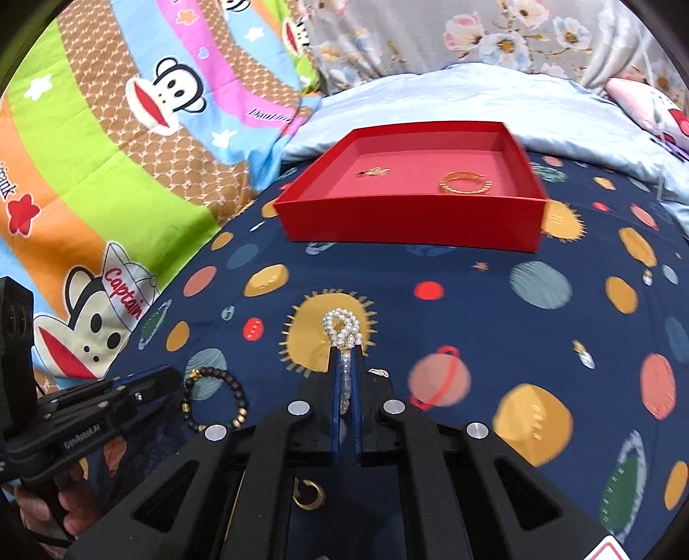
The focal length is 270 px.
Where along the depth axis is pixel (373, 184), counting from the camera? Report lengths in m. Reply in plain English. It's about 0.322 metres away.
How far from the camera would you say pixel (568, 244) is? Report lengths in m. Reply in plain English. That's 0.172 metres.
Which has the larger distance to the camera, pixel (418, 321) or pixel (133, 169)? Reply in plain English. I'd go with pixel (133, 169).
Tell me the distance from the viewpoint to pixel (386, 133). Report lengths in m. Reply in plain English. It's roughly 0.362 metres from the lens.
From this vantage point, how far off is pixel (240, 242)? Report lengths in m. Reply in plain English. It's 0.321 metres away.
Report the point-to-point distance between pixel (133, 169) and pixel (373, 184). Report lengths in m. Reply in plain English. Looks like 0.388 metres.
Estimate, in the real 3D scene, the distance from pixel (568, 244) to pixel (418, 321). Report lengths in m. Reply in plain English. Roughly 0.159 metres in a straight line.
